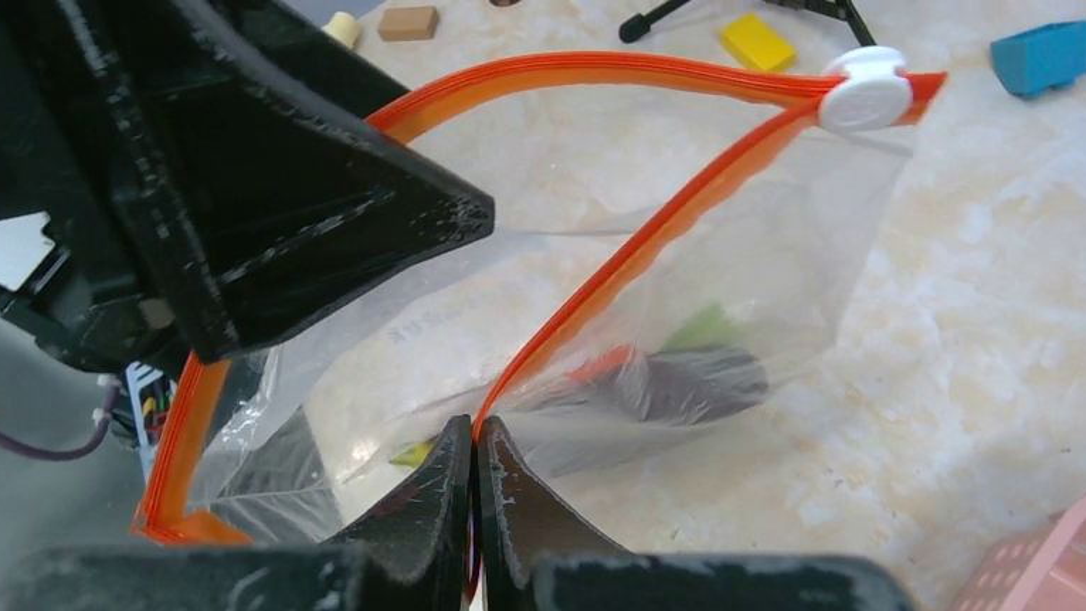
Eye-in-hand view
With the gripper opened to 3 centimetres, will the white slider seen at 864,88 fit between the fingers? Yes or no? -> yes
